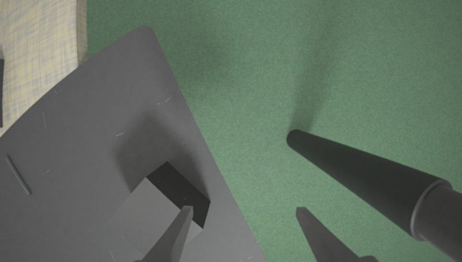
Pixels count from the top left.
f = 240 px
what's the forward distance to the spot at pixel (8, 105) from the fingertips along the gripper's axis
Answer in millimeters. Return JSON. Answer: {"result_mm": 86}
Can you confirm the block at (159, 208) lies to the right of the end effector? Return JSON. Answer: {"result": false}
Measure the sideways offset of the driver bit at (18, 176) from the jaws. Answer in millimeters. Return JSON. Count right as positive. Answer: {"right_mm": -320}
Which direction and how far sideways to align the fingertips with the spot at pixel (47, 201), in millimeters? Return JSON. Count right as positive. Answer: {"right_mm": -265}
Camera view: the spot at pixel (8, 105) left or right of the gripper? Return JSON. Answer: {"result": "left"}
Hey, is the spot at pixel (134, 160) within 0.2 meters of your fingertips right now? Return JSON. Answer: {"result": true}
